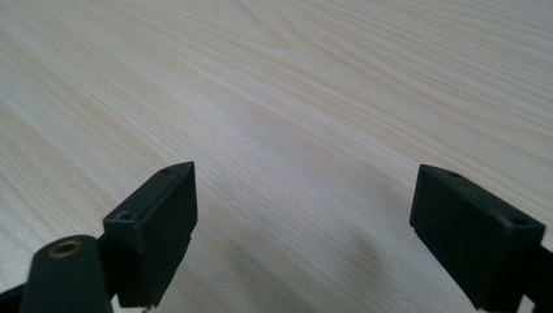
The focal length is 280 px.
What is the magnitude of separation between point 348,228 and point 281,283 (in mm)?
36

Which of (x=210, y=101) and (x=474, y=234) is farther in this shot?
(x=210, y=101)

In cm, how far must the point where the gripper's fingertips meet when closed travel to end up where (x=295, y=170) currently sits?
2.2

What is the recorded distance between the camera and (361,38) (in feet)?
0.612

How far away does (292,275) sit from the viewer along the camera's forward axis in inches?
4.38

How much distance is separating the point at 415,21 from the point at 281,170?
0.503 feet

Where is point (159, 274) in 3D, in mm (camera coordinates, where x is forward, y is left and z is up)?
(69, 29, -29)

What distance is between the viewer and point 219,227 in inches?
4.72

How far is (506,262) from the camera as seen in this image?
6.0 cm

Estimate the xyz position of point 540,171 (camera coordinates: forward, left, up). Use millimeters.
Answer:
(139, -130, -8)

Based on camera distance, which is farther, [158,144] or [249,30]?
[249,30]

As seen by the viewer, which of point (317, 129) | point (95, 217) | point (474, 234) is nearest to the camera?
point (474, 234)

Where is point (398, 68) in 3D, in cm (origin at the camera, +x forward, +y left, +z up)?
(17.3, -7.5, 5.4)

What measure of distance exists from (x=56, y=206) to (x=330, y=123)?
13.3 centimetres

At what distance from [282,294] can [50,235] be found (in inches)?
3.84

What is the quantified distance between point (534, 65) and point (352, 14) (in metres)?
0.119

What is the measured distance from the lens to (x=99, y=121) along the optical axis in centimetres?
14.5

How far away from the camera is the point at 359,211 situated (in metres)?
0.125

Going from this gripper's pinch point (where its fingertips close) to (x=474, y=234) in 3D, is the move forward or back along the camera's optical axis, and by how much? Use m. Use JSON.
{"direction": "back", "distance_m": 0.046}

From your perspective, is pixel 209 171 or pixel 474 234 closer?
pixel 474 234

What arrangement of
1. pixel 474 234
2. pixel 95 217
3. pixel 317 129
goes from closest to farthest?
1. pixel 474 234
2. pixel 95 217
3. pixel 317 129

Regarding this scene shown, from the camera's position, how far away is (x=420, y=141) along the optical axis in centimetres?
14.6

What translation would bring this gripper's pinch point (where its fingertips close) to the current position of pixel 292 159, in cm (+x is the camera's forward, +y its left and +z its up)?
(2.5, 0.1, 0.5)

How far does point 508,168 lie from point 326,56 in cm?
11.4

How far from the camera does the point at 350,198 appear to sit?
0.128 metres

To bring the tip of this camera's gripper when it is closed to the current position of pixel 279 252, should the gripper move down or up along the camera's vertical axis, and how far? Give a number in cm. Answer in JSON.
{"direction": "down", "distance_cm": 3.3}

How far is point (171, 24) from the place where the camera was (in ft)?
0.615
